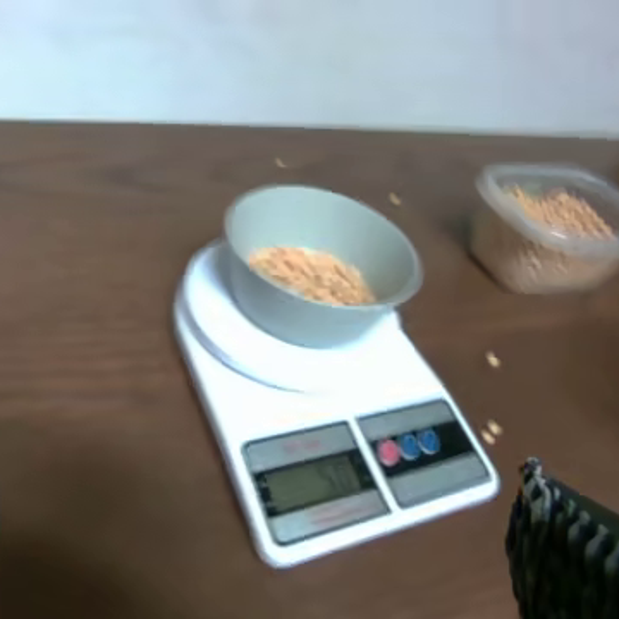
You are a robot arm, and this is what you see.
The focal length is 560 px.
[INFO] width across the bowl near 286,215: 4.5 inches
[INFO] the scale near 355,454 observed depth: 12.0 inches
